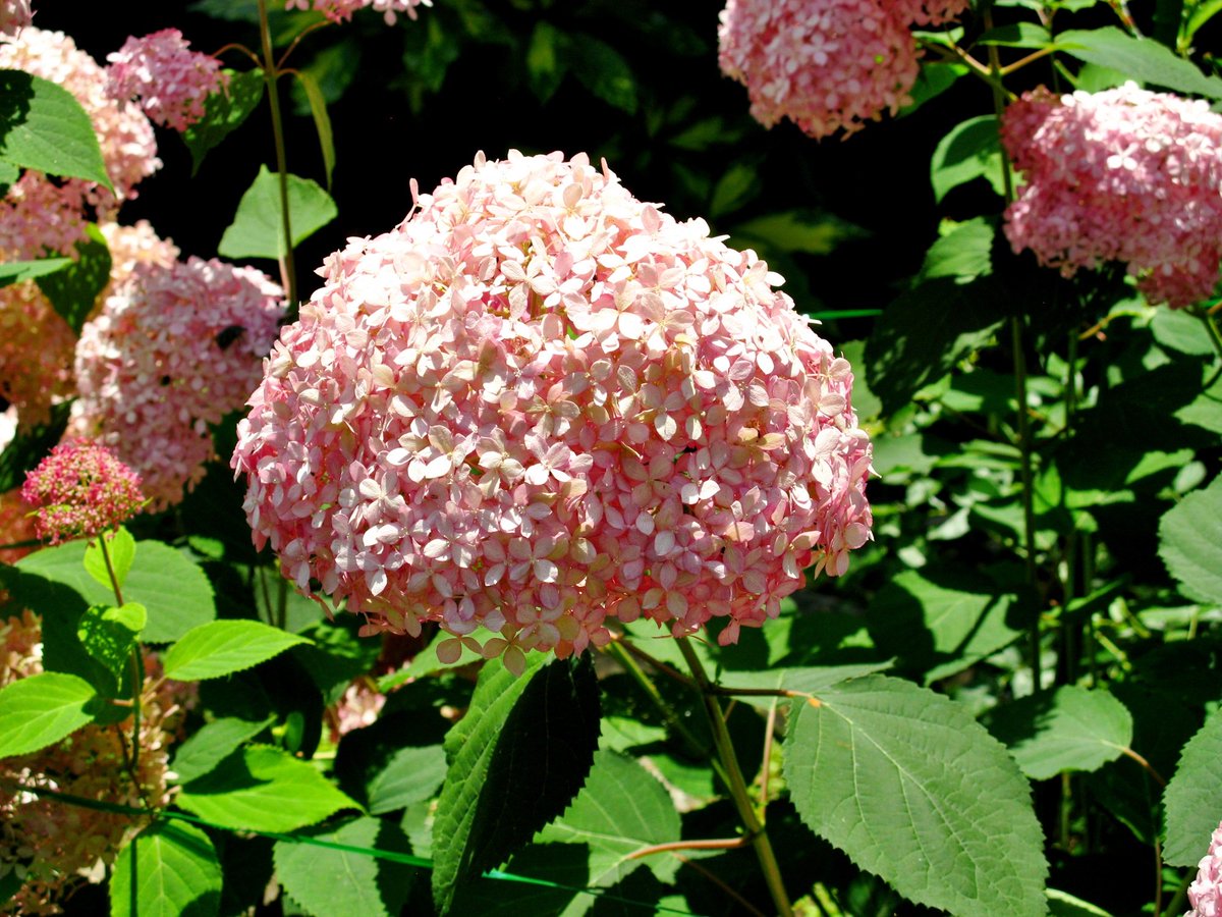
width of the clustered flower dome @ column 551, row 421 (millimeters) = 174
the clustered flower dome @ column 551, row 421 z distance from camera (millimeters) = 536
